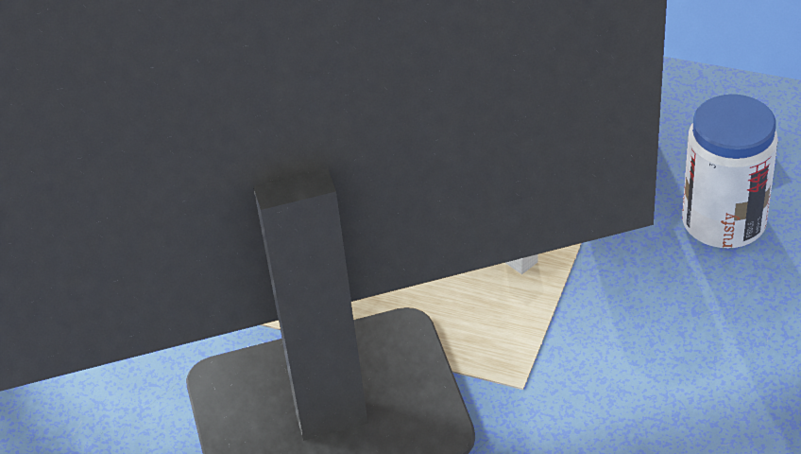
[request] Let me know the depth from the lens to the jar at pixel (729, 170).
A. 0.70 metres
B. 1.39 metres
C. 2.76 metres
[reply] B
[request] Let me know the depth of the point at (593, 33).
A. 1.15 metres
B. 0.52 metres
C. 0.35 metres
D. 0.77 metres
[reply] A
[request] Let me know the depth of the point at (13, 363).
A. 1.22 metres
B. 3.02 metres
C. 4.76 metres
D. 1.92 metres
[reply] A
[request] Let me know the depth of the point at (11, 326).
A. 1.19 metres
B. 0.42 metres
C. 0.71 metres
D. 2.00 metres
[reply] A
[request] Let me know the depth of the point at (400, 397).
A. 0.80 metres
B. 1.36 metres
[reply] B
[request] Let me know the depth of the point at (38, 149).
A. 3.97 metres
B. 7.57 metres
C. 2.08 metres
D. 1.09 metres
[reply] D
